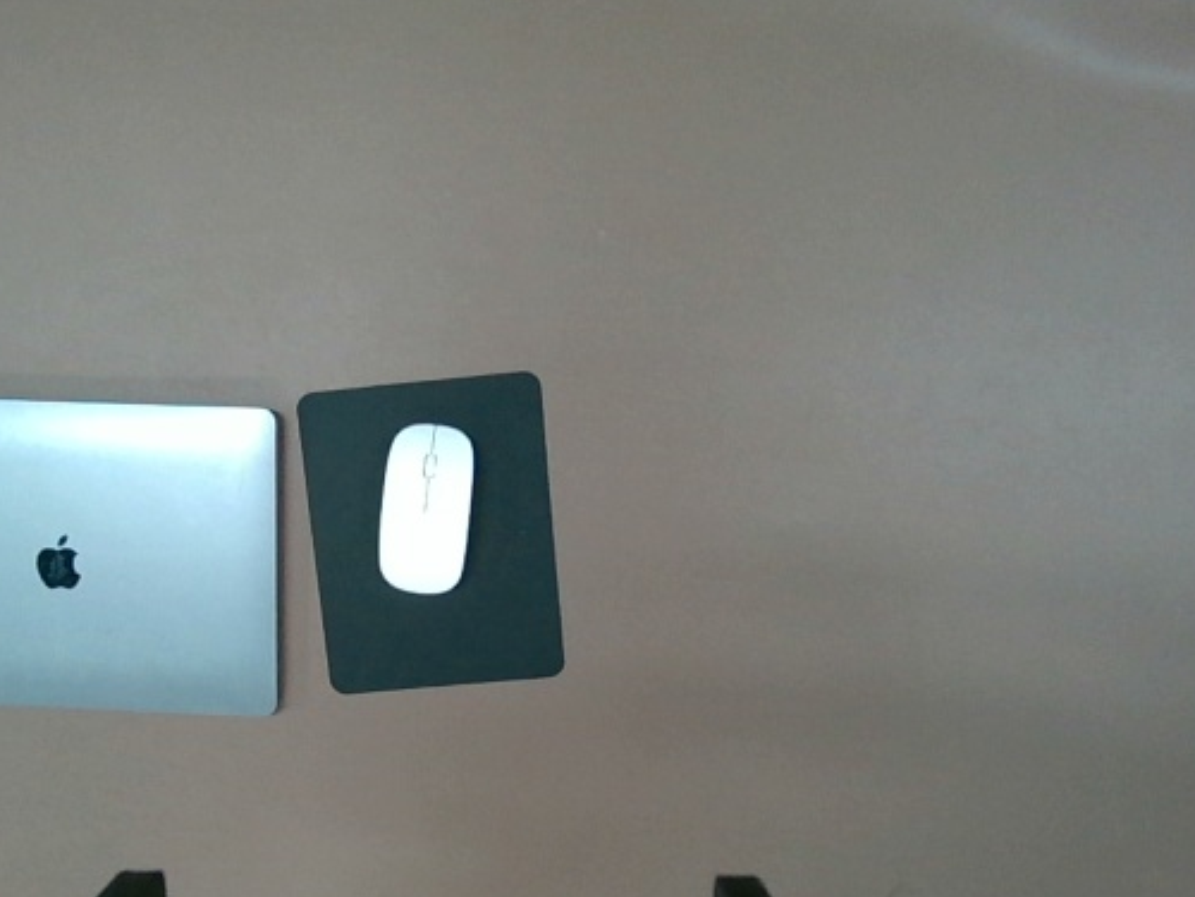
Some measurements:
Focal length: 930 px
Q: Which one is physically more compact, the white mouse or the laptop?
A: white mouse
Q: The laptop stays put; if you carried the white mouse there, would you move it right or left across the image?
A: left
